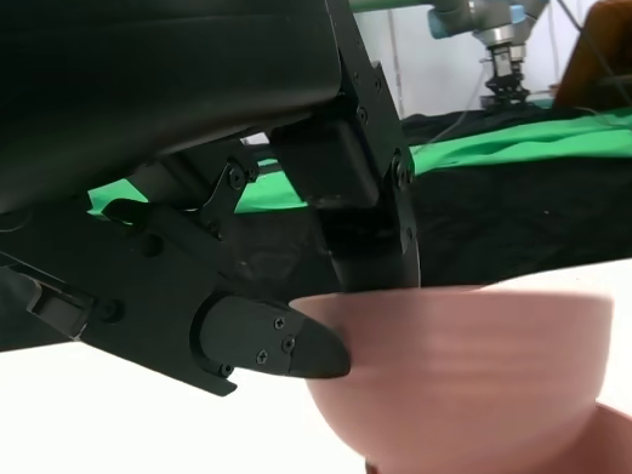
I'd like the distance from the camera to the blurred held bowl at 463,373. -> 13.6 centimetres.
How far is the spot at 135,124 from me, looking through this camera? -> 6.2 centimetres.
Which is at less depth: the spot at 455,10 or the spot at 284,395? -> The spot at 284,395.
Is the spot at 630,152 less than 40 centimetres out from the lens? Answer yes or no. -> No.
